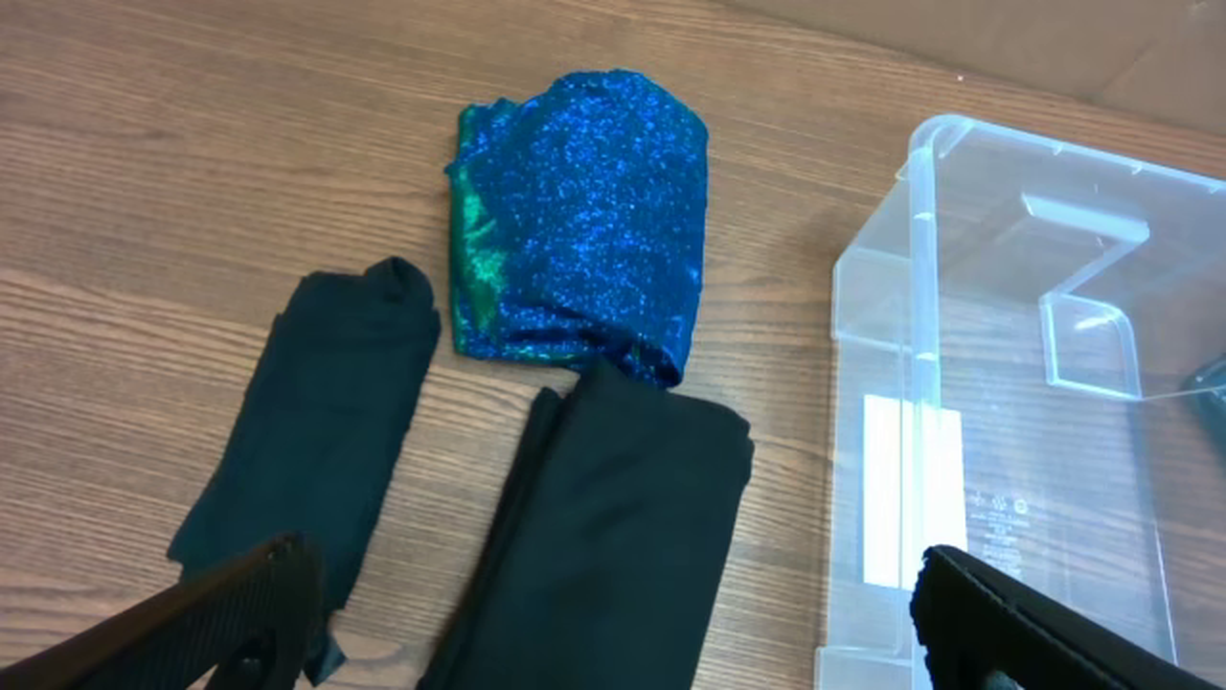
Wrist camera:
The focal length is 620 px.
[request] To reach the container at pixel (1031, 265), which way would the black cloth at pixel (585, 606) need to slide across the image, right or left?
[reply] Right
[request] Compared with the sparkly blue cloth at pixel (577, 173), is the container at pixel (1031, 265) further right or left in the photo?
[reply] Right
[request] With the gripper camera view in mind, would the sparkly blue cloth at pixel (577, 173) be wider than 10 cm?
[reply] Yes
[request] If the sparkly blue cloth at pixel (577, 173) were slid to the black cloth at pixel (585, 606), which way would it move in the image, down or up?
[reply] Down
[request] Which direction on screen, down or up, brings the container at pixel (1031, 265) to the black cloth at pixel (585, 606)?
[reply] Down
